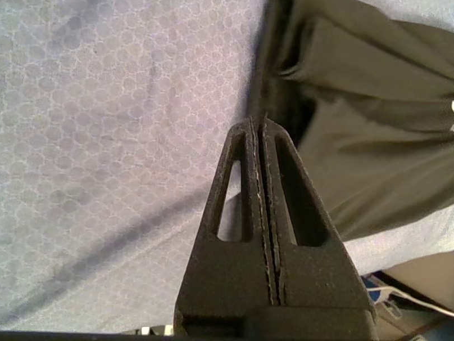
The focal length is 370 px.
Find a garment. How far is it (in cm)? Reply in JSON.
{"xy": [367, 78], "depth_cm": 27.7}
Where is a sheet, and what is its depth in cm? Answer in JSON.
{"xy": [59, 46], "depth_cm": 17.4}
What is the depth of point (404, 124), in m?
0.331
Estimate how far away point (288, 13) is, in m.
0.231
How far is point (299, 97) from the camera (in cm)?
25.2
